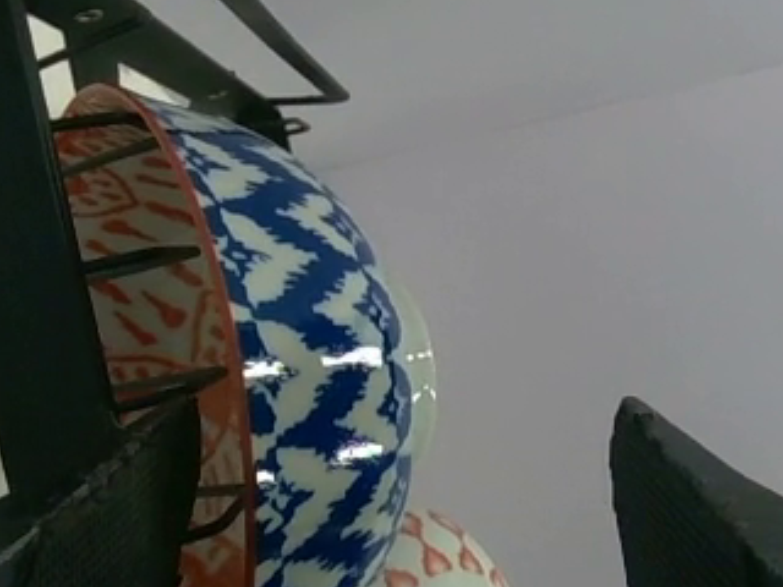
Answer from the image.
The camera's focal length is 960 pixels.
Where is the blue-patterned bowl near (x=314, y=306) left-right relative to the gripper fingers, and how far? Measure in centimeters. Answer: 1.2 cm left to line up with the blue-patterned bowl.
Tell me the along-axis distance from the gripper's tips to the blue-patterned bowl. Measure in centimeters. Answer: Looks like 1.5 cm.
